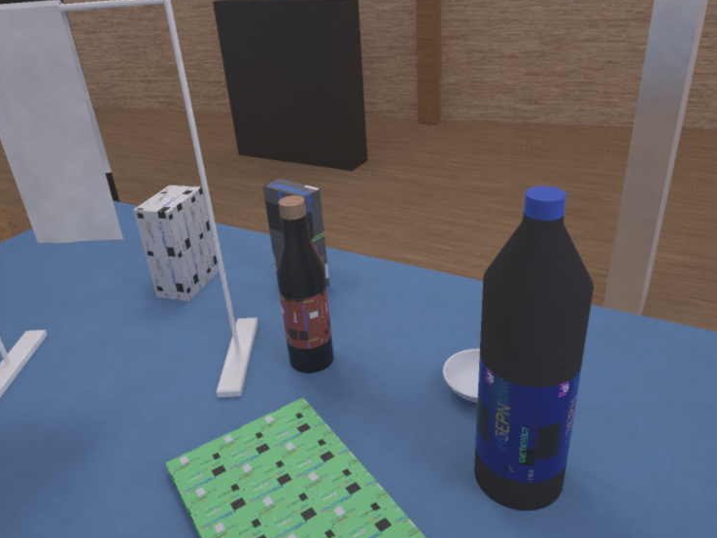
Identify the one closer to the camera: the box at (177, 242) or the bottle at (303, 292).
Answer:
the bottle
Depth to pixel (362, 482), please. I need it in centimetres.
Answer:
60.1cm
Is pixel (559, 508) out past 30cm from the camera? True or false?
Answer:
true
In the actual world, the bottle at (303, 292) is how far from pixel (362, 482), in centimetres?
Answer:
22.9cm
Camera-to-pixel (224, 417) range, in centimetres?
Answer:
71.2cm
